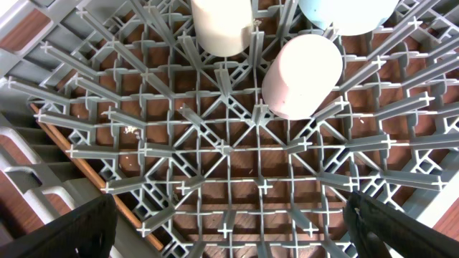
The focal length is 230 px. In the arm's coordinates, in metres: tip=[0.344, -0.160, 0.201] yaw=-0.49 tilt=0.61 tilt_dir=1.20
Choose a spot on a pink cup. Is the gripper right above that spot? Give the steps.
Pink cup: pixel (301, 75)
Where the gripper would land: (241, 184)
Error right in the image ≈ 0.056 m
Error up in the image ≈ 0.099 m
Image right, in the arm's axes = (cos(yaw), sin(yaw)) = (cos(-0.49), sin(-0.49)) = (0.882, -0.471)
Image up, in the arm's axes = (-sin(yaw), cos(yaw)) = (0.471, 0.882)
Move = error right × image right + error up × image up = 0.056 × (0.882, -0.471) + 0.099 × (0.471, 0.882) = (0.096, 0.061) m
Target = tip + move = (0.344, -0.160) + (0.096, 0.061) = (0.440, -0.099) m
Distance to move = √(0.096² + 0.061²) = 0.114 m
Lined up (within 0.02 m)? 0.114 ≥ 0.02, so no
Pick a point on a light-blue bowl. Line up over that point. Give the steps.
Light-blue bowl: pixel (347, 14)
Where the gripper would land: (241, 184)
Error right in the image ≈ 0.116 m
Error up in the image ≈ 0.181 m
Image right, in the arm's axes = (cos(yaw), sin(yaw)) = (cos(-0.49), sin(-0.49)) = (0.882, -0.471)
Image up, in the arm's axes = (-sin(yaw), cos(yaw)) = (0.471, 0.882)
Move = error right × image right + error up × image up = 0.116 × (0.882, -0.471) + 0.181 × (0.471, 0.882) = (0.188, 0.105) m
Target = tip + move = (0.344, -0.160) + (0.188, 0.105) = (0.532, -0.055) m
Distance to move = √(0.188² + 0.105²) = 0.215 m
Lined up already (within 0.02 m)? 0.215 ≥ 0.02, so no
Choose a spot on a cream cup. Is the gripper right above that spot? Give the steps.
Cream cup: pixel (223, 26)
Where the gripper would land: (241, 184)
Error right in the image ≈ -0.016 m
Error up in the image ≈ 0.166 m
Image right, in the arm's axes = (cos(yaw), sin(yaw)) = (cos(-0.49), sin(-0.49)) = (0.882, -0.471)
Image up, in the arm's axes = (-sin(yaw), cos(yaw)) = (0.471, 0.882)
Move = error right × image right + error up × image up = -0.016 × (0.882, -0.471) + 0.166 × (0.471, 0.882) = (0.064, 0.154) m
Target = tip + move = (0.344, -0.160) + (0.064, 0.154) = (0.408, -0.006) m
Distance to move = √(0.064² + 0.154²) = 0.167 m
Lined up (within 0.02 m)? 0.167 ≥ 0.02, so no
